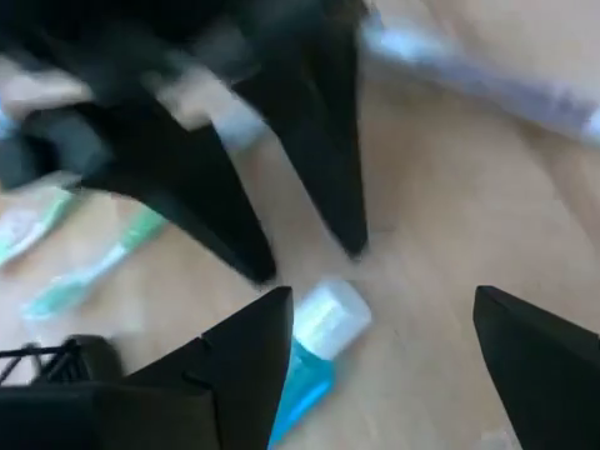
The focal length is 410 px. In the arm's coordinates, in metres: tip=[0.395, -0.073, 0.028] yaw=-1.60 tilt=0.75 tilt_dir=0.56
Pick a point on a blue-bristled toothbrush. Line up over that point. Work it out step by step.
Blue-bristled toothbrush: at (64, 295)
Where the gripper would land: (419, 306)
Offset right in the picture ≈ -0.209 m
Offset up in the picture ≈ 0.012 m
Picture right, in the arm's axes = (cos(yaw), sin(yaw)) = (cos(-1.60), sin(-1.60)) = (-0.029, -1.000)
Picture up, in the arm's axes = (-sin(yaw), cos(yaw)) = (1.000, -0.029)
Move = offset right × picture right + offset up × picture up = -0.209 × (-0.029, -1.000) + 0.012 × (1.000, -0.029) = (0.018, 0.209) m
Goal = tip + move = (0.395, -0.073) + (0.018, 0.209) = (0.413, 0.136) m
Distance to move = √(0.018² + 0.209²) = 0.210 m
Lined up to begin with (within 0.02 m)? 0.210 ≥ 0.02, so no
